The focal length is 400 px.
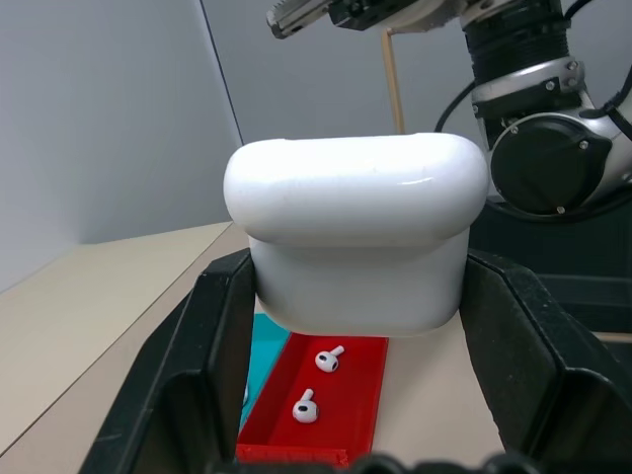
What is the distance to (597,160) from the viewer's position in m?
0.23

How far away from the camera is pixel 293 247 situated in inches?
3.41

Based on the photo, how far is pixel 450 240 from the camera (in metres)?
0.08

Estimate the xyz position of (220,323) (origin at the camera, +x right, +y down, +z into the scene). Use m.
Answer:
(-0.017, 0.015, 0.070)

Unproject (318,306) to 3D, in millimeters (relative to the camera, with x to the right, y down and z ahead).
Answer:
(1, 16, 93)

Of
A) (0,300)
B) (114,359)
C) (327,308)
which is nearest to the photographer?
(327,308)

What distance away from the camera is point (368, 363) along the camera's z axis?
31.3cm

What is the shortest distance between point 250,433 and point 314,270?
20.2cm

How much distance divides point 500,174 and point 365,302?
0.21 metres

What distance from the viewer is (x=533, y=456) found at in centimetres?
6.5

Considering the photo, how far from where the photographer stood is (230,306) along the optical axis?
0.249ft

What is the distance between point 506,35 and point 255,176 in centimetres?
24.0

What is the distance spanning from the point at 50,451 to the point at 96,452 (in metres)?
0.35

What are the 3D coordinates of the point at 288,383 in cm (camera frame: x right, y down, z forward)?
(-2.1, 11.2, 30.2)

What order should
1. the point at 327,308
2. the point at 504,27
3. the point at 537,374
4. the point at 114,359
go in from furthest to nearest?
the point at 114,359 > the point at 504,27 > the point at 327,308 > the point at 537,374

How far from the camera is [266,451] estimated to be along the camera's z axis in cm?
22.6

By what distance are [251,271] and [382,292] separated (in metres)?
0.03

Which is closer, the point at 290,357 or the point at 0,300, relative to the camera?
the point at 290,357

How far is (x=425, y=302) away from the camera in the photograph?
0.291 ft

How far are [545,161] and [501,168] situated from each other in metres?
0.03

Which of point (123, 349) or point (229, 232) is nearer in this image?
point (123, 349)

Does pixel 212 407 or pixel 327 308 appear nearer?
pixel 212 407

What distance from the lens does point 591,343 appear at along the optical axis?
6.1cm
